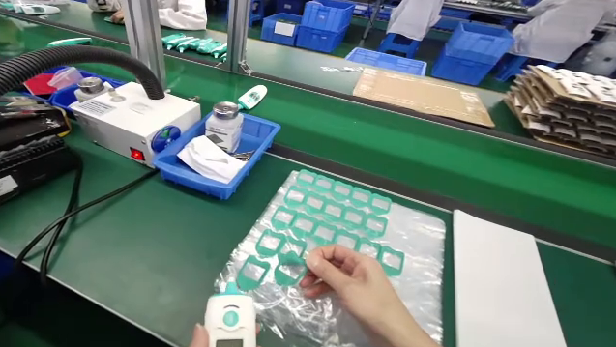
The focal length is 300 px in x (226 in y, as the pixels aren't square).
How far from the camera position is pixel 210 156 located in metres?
0.499

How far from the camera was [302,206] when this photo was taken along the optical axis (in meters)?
0.462

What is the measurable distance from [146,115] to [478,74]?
315.3cm

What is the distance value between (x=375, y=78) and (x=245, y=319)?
89.3cm

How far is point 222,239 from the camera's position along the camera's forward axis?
16.53 inches

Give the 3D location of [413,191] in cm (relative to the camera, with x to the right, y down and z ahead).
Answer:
(18.2, 3.5, 59.0)

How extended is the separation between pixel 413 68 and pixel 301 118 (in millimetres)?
1274

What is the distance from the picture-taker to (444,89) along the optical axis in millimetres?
953

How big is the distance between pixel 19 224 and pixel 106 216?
11.4cm

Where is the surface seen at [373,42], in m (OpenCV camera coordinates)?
(0.934, -2.407, 3.928)

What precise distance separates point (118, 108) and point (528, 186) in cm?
75.4

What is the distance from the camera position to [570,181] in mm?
671

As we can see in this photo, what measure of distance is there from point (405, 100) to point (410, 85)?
13.8 centimetres

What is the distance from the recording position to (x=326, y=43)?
2914 millimetres

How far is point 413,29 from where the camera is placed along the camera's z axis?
2.776 meters

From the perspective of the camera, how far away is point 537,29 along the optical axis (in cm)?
273.1

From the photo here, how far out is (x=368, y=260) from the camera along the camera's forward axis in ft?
1.191

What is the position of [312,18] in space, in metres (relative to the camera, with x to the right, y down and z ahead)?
(0.063, -2.052, 2.691)
